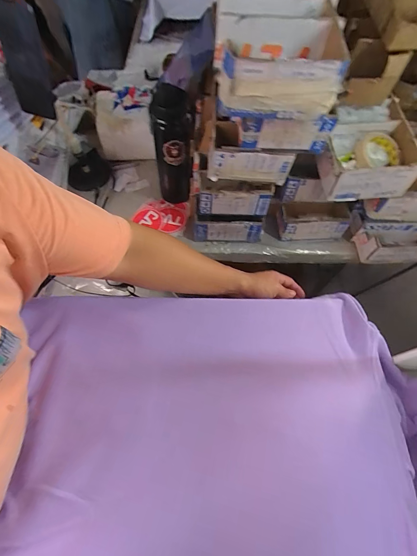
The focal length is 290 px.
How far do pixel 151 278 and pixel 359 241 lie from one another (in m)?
0.53

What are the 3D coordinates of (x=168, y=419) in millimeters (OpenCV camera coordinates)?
(-57, 205, 416)

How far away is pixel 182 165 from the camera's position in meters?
0.68

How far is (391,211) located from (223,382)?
1.670ft

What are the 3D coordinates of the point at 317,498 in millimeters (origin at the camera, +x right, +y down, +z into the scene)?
(140, 285, 371)

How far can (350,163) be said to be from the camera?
0.56m

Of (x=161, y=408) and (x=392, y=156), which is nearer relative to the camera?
(x=161, y=408)

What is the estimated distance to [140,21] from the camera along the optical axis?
1.20m

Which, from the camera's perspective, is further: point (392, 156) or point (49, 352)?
point (392, 156)

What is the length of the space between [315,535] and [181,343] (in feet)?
0.97

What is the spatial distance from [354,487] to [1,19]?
84.1cm

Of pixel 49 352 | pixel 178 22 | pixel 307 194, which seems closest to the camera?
pixel 49 352

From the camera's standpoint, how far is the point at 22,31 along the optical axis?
0.45 m

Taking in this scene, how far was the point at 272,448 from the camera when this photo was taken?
0.40 meters

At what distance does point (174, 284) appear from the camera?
46.5cm

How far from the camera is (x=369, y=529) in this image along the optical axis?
13.96 inches

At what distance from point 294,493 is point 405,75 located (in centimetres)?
85.2

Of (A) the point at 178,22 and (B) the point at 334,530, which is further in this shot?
(A) the point at 178,22

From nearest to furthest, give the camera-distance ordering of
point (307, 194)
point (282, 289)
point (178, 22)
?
point (282, 289) < point (307, 194) < point (178, 22)

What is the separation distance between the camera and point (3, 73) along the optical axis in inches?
20.70

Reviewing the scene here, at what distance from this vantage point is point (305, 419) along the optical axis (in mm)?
409

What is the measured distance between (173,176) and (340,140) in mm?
384

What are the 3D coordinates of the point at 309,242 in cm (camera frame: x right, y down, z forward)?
(25.2, -8.8, 71.9)
